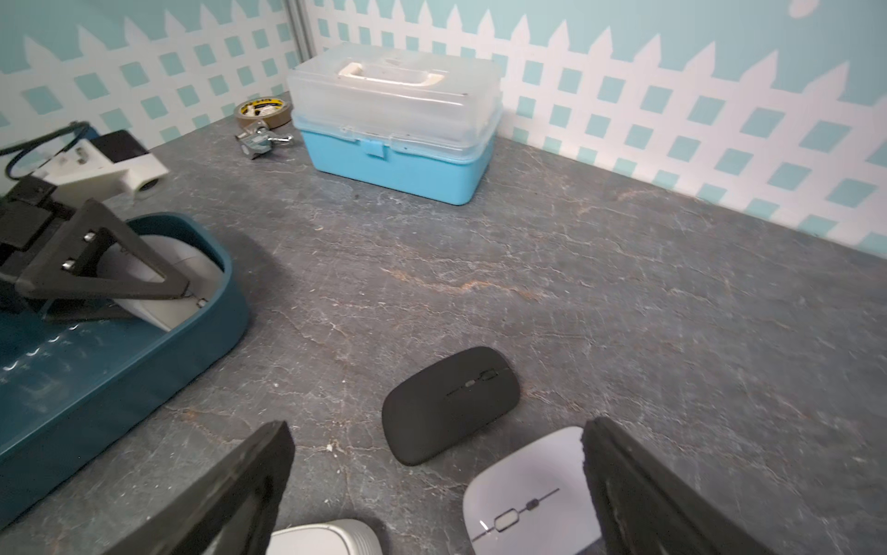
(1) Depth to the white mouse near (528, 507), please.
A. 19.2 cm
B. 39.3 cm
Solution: A
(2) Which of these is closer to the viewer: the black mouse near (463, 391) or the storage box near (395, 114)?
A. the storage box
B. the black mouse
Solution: B
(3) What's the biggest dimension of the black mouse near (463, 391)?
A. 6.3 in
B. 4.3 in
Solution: B
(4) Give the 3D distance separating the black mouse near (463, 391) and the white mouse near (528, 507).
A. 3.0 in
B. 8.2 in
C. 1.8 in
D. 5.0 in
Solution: A
